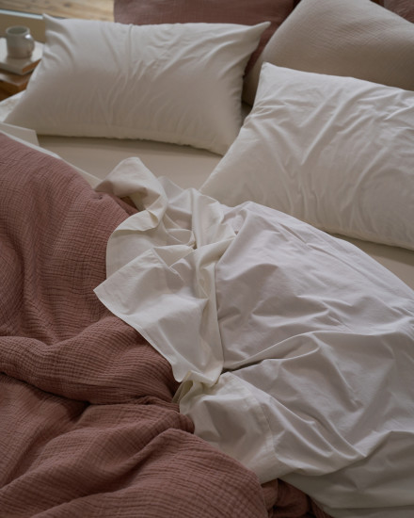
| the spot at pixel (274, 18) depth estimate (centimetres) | 256 |
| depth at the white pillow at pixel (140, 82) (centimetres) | 242 |
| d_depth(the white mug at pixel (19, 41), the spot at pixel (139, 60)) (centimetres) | 44 |
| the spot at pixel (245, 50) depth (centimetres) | 248 |
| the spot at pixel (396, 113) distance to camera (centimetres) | 214 |
